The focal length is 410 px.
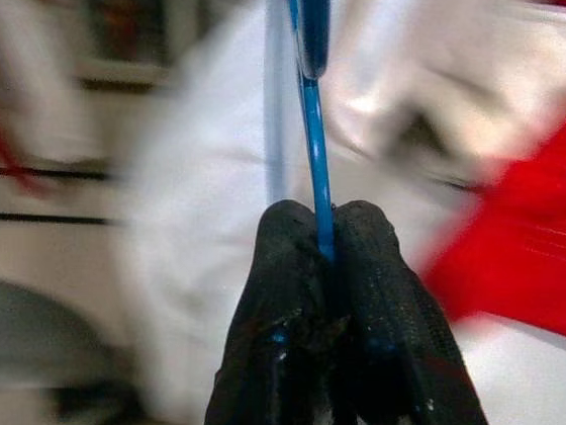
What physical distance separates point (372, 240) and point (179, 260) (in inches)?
5.54

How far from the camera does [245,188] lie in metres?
0.23

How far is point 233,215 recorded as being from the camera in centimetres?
21.9

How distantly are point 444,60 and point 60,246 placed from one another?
2.825ft

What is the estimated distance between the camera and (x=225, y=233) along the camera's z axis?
8.34 inches

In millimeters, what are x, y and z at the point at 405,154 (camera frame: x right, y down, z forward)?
(83, -39, 271)

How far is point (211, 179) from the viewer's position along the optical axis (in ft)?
0.75

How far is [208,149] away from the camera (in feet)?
0.79

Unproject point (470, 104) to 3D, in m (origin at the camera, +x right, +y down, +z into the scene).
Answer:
(0.123, -0.071, 0.261)

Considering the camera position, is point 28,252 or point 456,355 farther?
point 28,252

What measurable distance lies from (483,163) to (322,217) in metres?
0.18

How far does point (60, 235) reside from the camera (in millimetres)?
897

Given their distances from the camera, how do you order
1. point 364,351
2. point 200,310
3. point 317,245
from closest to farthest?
point 364,351 < point 317,245 < point 200,310

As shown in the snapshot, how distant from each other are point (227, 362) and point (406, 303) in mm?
28

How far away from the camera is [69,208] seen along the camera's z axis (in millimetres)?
933

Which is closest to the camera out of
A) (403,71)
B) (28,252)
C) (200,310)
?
(200,310)

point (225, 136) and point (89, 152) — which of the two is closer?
point (225, 136)

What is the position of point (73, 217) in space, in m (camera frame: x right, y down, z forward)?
(-0.464, 0.009, 0.923)

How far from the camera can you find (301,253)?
7.4 centimetres

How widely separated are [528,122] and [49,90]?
85.5cm

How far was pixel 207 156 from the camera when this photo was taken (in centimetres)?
23.9

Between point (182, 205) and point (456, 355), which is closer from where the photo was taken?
point (456, 355)

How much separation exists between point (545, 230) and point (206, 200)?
0.18m
